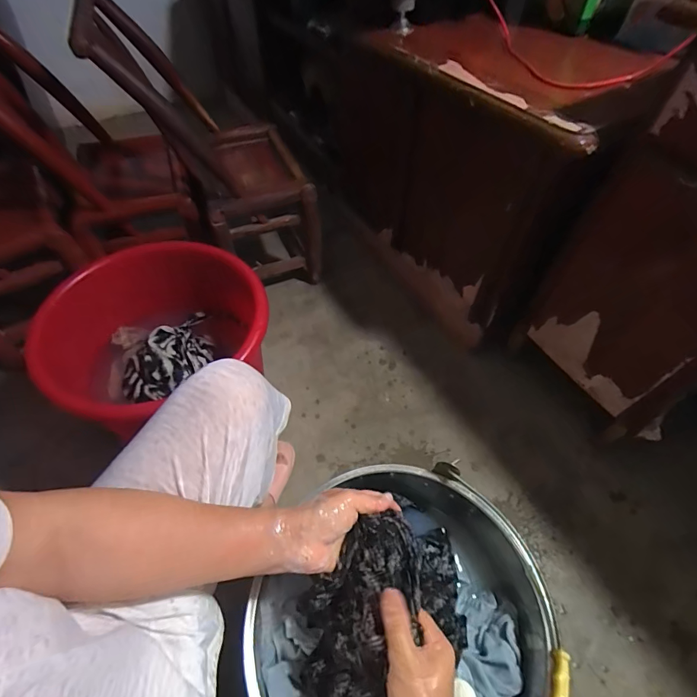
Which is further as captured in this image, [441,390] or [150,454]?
[441,390]

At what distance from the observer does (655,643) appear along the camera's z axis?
0.670 metres

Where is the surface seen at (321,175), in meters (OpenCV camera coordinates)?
(-0.080, -0.499, 1.155)

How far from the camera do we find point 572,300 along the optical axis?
0.782 metres

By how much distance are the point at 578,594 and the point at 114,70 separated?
115.4 cm

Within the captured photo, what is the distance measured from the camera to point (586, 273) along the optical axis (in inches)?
29.27

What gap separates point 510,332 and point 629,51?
574 millimetres

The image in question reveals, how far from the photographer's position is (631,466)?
0.818 metres

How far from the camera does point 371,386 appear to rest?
95.5 centimetres

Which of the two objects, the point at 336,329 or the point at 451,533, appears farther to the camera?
the point at 336,329

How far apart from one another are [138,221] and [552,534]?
42.53 inches

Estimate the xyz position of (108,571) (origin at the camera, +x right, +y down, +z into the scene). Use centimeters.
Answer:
(-20.0, 18.5, 32.3)

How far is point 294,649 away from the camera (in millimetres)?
453

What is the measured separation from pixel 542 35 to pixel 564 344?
0.599 metres

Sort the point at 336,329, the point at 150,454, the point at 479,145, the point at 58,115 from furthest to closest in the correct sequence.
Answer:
the point at 58,115 > the point at 336,329 > the point at 479,145 > the point at 150,454

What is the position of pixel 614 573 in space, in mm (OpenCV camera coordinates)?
(462, 393, 727)

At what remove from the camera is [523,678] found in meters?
0.443

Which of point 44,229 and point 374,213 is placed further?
point 374,213

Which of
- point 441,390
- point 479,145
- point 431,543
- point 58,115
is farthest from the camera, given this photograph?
point 58,115

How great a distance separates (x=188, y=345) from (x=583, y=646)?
0.823 meters

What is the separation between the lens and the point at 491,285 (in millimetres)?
840

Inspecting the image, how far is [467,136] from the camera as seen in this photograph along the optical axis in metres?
0.748

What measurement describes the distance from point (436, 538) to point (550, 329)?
1.558 feet
